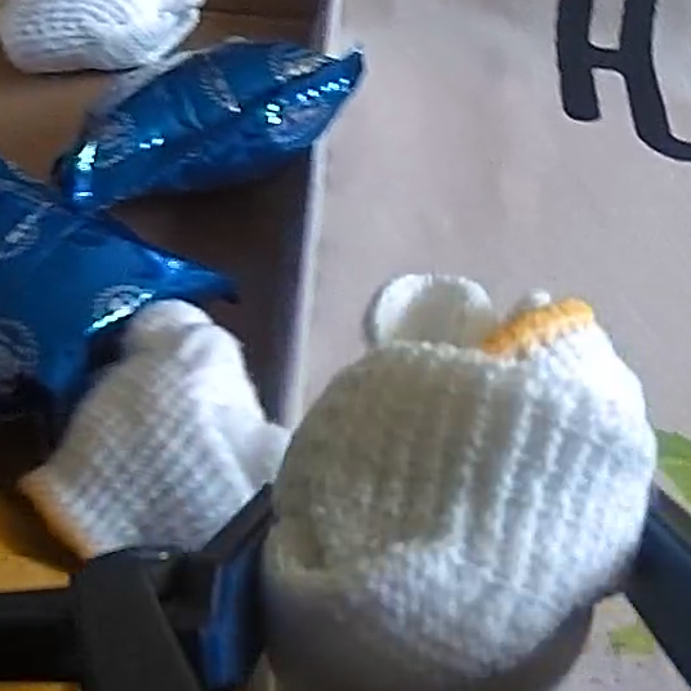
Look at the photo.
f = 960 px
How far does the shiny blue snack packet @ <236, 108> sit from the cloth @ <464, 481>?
19.4 centimetres
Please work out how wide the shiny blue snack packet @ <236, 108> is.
4.2 centimetres
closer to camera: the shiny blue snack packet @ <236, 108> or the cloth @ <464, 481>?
the cloth
